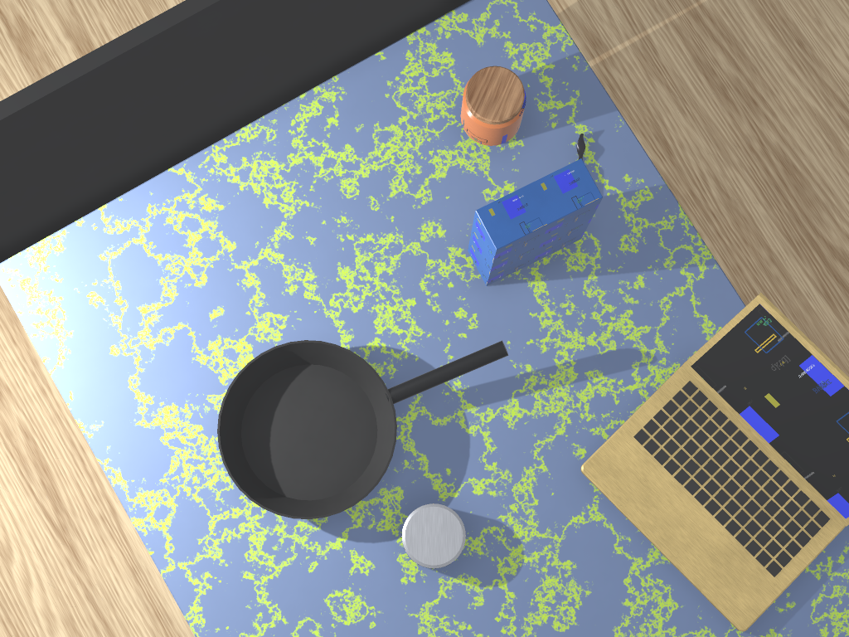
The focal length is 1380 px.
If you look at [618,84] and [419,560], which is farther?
[618,84]

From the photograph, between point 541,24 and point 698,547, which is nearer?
point 698,547

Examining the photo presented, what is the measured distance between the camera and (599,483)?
1867 millimetres

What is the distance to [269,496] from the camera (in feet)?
6.067

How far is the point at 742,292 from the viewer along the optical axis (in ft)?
8.386

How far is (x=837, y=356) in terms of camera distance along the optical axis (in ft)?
8.322

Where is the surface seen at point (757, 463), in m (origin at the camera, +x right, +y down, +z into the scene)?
(0.452, 0.197, 1.874)

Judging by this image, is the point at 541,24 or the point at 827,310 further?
the point at 827,310

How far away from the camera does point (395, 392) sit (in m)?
1.851

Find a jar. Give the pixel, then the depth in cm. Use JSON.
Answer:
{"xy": [492, 105], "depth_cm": 186.8}

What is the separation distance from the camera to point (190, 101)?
1806 mm

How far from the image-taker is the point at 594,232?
6.374ft

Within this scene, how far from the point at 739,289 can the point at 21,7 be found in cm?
146.3

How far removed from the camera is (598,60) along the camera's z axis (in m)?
2.635

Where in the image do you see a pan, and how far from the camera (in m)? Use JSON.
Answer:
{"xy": [317, 425], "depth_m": 1.884}

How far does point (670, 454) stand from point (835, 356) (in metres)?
0.793

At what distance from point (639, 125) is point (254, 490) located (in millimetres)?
1161

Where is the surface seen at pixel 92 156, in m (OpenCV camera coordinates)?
(-0.432, -0.211, 1.793)

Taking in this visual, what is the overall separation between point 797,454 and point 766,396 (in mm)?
94
